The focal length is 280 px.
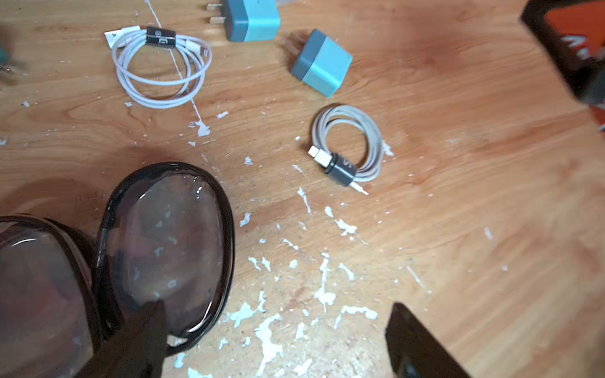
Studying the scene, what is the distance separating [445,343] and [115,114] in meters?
0.317

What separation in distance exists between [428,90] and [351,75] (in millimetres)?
97

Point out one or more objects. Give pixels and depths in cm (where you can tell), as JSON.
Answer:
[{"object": "greyer coiled cable", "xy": [349, 146]}, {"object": "white coiled cable", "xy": [161, 66]}, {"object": "mid plug", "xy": [322, 62], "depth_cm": 24.2}, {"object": "empty clear-faced pouch", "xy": [169, 251]}]

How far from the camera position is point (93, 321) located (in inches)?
5.71

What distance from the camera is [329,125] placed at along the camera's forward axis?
0.257 metres

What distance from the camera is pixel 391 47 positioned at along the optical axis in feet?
1.028

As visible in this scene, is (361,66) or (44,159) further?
(361,66)

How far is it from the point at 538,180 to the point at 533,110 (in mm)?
93

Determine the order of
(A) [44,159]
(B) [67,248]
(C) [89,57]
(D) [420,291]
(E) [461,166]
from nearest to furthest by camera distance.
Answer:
(B) [67,248]
(A) [44,159]
(C) [89,57]
(D) [420,291]
(E) [461,166]

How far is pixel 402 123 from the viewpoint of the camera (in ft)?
0.966

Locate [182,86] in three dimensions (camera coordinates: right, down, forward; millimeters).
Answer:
(-99, -79, 217)

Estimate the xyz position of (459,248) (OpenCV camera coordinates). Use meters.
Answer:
(0.147, 0.051, 0.287)

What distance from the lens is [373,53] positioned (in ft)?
0.990

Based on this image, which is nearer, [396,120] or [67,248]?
[67,248]

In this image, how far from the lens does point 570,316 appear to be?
0.324m

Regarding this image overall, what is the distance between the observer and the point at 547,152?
37.1cm

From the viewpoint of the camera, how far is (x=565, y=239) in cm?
34.6

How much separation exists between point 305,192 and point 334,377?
4.99 inches
